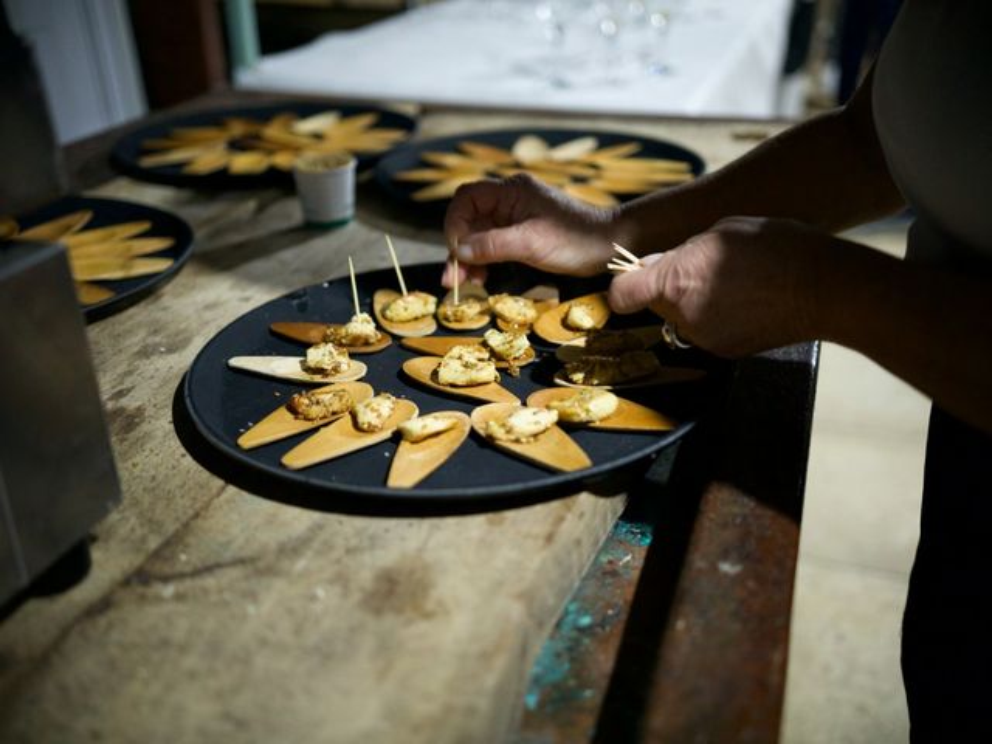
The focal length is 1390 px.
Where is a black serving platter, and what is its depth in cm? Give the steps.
Position in the image: (368, 468)
Endpoints: (186, 385), (684, 431)
Apparent size = √((684 − 186)² + (431 − 385)²) = 500 px
Actual size ≈ 36.9 cm
Distance = focal length × actual size ÷ apparent size = 1390 × 36.9 ÷ 500 = 102.6 cm
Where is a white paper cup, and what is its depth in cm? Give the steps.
Position in the image: (326, 188)
Endpoints: (321, 154), (332, 227)
Apparent size = √((332 − 321)² + (227 − 154)²) = 74 px
Actual size ≈ 7.5 cm
Distance = focal length × actual size ÷ apparent size = 1390 × 7.5 ÷ 74 = 140.9 cm
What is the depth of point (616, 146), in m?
1.638
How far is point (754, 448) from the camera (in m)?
1.040
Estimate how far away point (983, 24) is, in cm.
96.2
